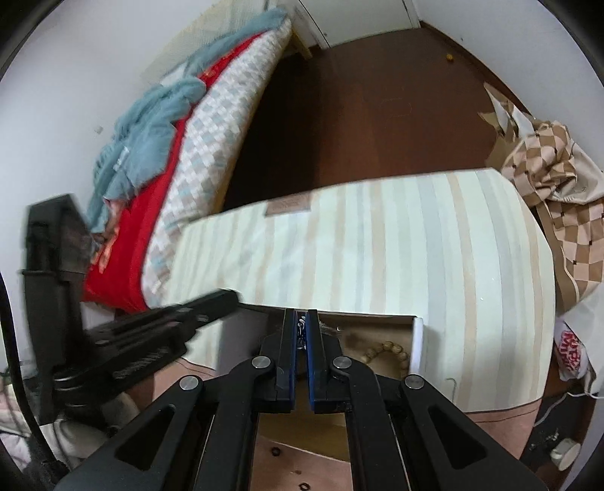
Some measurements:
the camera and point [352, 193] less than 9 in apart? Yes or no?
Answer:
No.
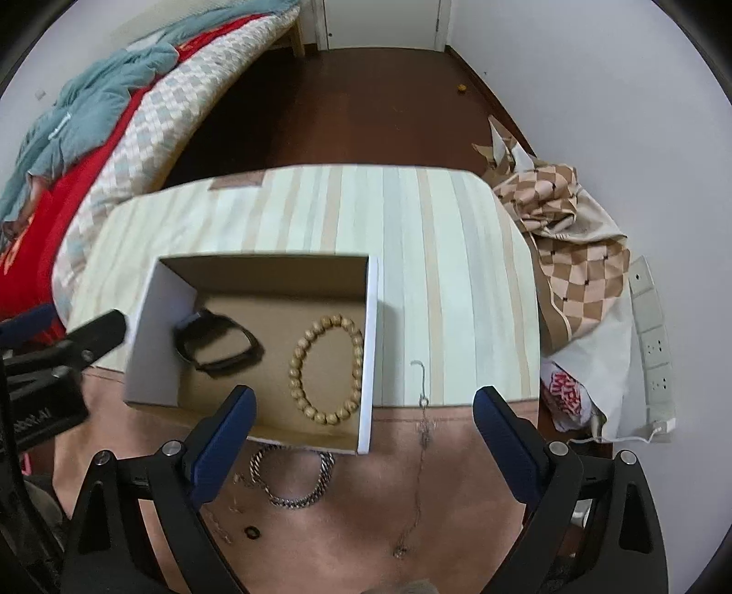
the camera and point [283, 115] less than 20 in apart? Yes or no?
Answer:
No.
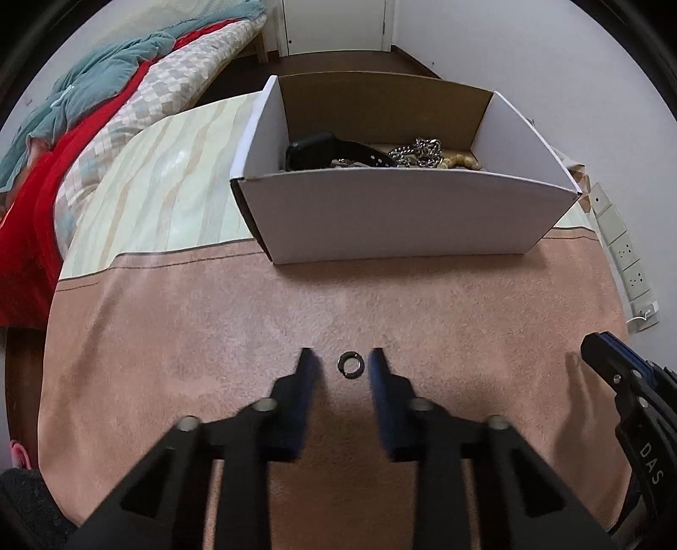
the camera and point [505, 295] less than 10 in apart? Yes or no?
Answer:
Yes.
